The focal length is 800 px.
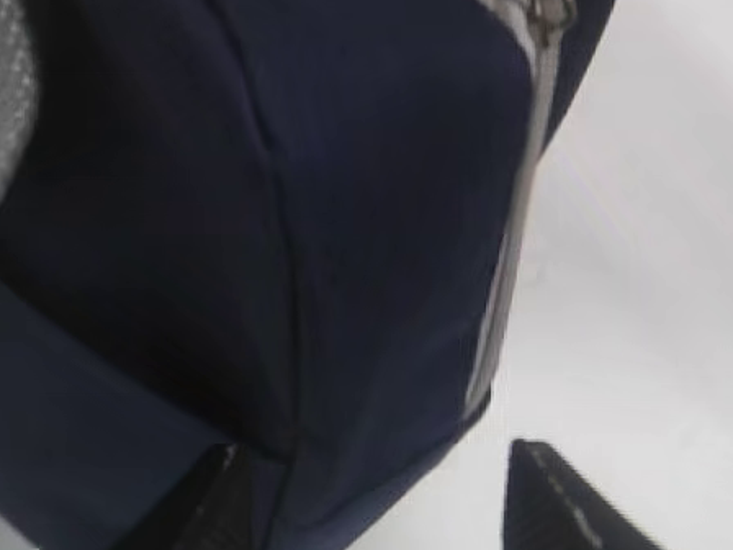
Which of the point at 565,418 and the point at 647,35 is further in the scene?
the point at 647,35

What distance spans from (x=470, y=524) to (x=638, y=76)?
0.966 feet

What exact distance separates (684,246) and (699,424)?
4.01 inches

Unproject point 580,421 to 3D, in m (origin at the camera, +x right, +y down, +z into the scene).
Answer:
(0.103, 0.071, 0.392)

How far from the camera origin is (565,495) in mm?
99

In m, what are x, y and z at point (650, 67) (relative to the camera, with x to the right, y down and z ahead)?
(0.173, -0.126, 0.501)

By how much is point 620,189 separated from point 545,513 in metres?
0.387

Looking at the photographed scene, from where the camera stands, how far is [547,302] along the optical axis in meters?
0.413

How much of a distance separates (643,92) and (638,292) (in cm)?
13.4

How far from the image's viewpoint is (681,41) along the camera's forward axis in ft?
1.698

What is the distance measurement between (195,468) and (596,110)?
41.9cm

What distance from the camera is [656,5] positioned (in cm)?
52.3

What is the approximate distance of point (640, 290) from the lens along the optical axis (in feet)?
1.424

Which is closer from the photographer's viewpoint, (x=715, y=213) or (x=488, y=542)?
(x=488, y=542)

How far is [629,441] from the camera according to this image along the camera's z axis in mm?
396

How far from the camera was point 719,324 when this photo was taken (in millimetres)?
442

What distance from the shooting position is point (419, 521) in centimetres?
34.7

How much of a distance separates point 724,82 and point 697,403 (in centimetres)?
21.8

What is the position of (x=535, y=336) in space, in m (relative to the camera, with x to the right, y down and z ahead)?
(0.084, 0.031, 0.403)

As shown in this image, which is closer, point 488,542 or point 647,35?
point 488,542

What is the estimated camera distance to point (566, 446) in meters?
0.385
